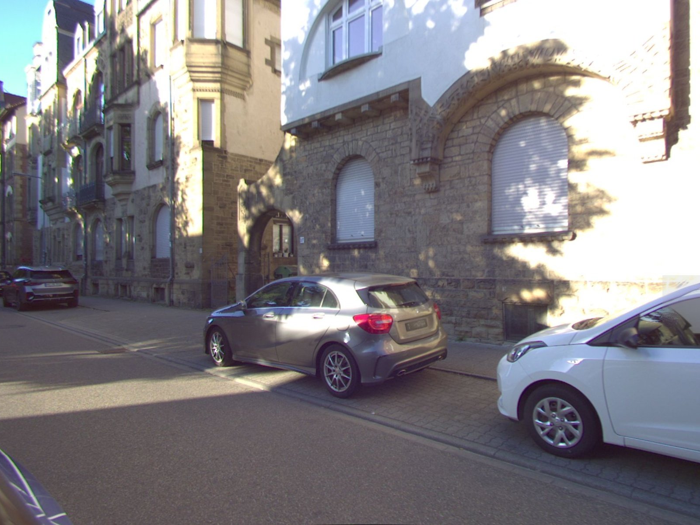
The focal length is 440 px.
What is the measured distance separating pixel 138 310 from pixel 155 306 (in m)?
1.36

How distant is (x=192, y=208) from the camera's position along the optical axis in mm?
15521

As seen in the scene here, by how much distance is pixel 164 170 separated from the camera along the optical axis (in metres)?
17.1

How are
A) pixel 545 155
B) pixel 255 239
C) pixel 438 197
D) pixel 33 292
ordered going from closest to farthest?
pixel 545 155 < pixel 438 197 < pixel 255 239 < pixel 33 292

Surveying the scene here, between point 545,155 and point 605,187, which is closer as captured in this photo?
point 605,187

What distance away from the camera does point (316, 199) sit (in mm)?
11046

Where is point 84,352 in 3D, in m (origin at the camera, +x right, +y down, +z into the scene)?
(-4.95, 1.63, 8.39)

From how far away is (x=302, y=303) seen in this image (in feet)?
18.6

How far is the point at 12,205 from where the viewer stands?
119ft

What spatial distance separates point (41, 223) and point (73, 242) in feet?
21.9

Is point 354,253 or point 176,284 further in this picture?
point 176,284

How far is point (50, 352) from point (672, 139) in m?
10.8

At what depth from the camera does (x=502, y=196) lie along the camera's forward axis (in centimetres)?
783

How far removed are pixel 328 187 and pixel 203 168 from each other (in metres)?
6.49

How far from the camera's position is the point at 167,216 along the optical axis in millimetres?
17324

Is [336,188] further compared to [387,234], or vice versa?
[336,188]

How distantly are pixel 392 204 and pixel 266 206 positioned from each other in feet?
15.0

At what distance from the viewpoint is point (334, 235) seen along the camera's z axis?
1078cm

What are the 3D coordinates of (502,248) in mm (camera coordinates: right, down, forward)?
(2706, -248, 7638)

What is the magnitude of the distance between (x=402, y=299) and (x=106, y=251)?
66.9ft

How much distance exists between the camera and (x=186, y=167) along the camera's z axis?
620 inches

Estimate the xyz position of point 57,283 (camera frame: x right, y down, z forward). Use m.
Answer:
(-10.77, 0.75, 16.62)

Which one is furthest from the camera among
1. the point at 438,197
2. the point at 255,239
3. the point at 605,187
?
the point at 255,239
